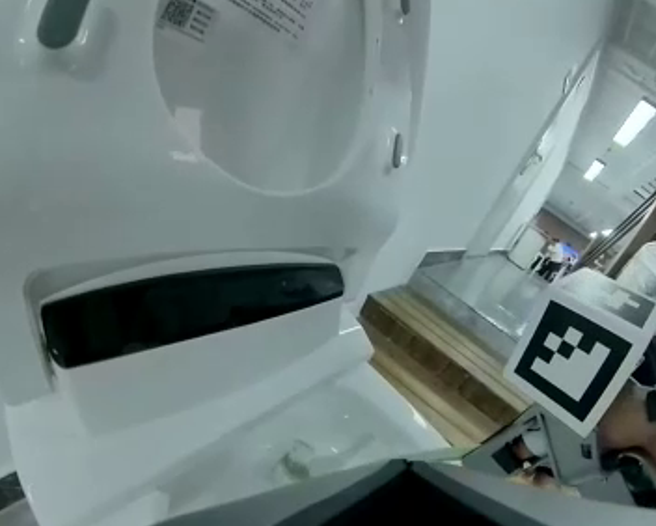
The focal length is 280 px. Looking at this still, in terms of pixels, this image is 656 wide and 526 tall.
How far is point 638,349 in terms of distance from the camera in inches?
2.94

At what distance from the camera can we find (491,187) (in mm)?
1469

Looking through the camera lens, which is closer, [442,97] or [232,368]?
[232,368]

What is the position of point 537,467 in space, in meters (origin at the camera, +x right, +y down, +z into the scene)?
(0.136, 0.135, 0.121)

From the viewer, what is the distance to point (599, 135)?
240.7 cm

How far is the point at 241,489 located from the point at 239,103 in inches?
16.76

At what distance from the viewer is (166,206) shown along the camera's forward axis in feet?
0.535

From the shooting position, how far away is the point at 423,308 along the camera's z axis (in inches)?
43.88

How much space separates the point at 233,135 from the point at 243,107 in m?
0.026

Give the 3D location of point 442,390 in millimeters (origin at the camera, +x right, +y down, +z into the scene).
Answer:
(380, 431, 832)

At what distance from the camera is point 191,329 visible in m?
0.205

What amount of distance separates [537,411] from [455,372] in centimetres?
83.5

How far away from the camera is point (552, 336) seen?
4.54 inches

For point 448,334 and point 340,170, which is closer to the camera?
point 340,170

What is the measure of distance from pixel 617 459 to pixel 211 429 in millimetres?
293

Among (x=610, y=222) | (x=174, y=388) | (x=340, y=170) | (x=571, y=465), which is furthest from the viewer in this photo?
(x=610, y=222)

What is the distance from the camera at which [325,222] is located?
0.270 meters

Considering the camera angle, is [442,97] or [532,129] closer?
[442,97]

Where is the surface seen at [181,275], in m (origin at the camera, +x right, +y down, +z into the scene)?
(-0.112, 0.006, 0.217)

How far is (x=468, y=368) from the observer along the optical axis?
84.0 cm

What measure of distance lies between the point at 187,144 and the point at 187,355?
0.141 metres

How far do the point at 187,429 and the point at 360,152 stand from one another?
285mm

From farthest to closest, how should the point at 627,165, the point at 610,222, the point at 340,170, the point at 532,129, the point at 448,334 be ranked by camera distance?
the point at 610,222, the point at 627,165, the point at 532,129, the point at 448,334, the point at 340,170
